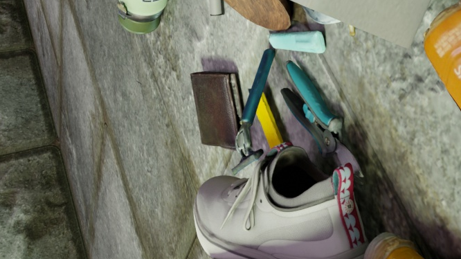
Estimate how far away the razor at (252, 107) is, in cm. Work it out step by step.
Edges: (265, 49), (249, 164)
Real size across the line of sight ≈ 11.4 cm
Size in the image = √((265 - 249)² + (164 - 49)²) = 116 px
Focal length ≈ 640 px
Depth = focal length · real size / size in the image = 640 · 11.4 / 116 = 62.9 cm
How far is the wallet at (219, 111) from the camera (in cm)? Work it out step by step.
Edges: (213, 71), (226, 148)
Real size across the line of sight ≈ 10.1 cm
Size in the image = √((226 - 213)² + (148 - 71)²) = 78 px
Depth = focal length · real size / size in the image = 640 · 10.1 / 78 = 82.9 cm
